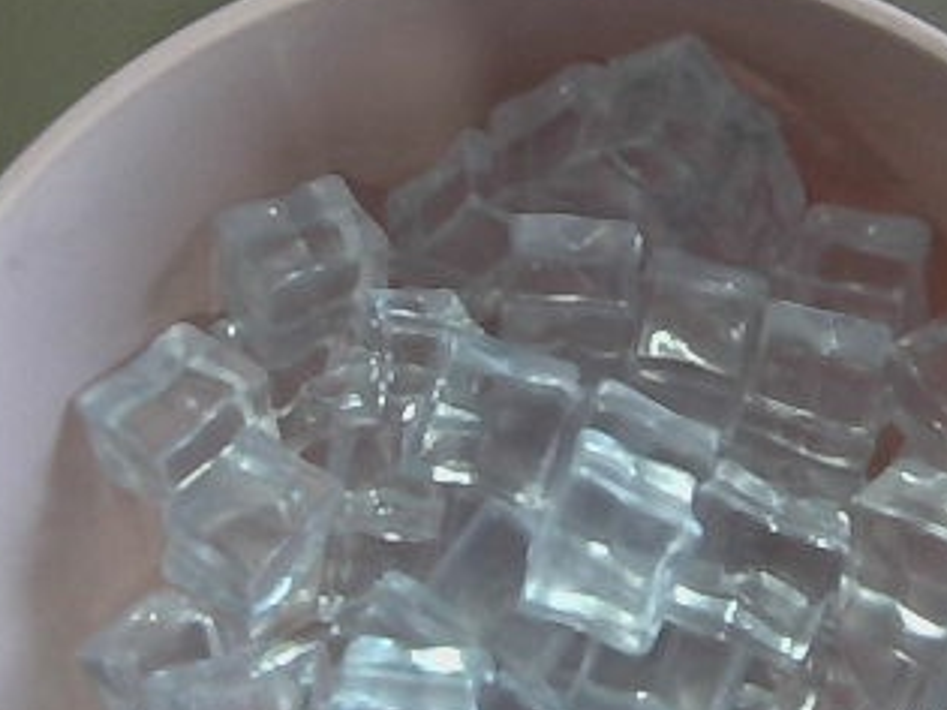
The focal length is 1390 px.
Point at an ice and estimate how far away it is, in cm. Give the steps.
Location: (190, 392)
Opposite edges: (97, 455), (250, 359)
Span in pixels = √((250 - 97)² + (455 - 359)²) = 181 px
True span ≈ 2.9 cm
Depth = focal length · true span / span in pixels = 1390 · 2.9 / 181 = 22.3 cm
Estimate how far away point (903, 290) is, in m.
0.23
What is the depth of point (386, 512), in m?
0.23
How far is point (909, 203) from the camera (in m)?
0.23
